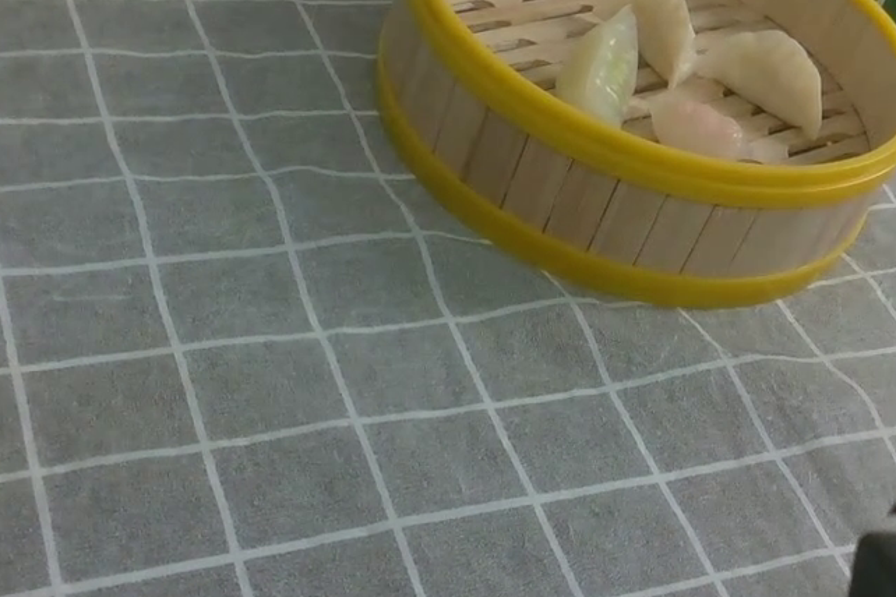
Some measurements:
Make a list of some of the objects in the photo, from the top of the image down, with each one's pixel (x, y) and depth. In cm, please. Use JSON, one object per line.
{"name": "dumpling", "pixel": [768, 69], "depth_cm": 54.3}
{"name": "dumpling", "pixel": [599, 76], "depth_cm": 51.1}
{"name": "dumpling", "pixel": [687, 124], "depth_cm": 51.8}

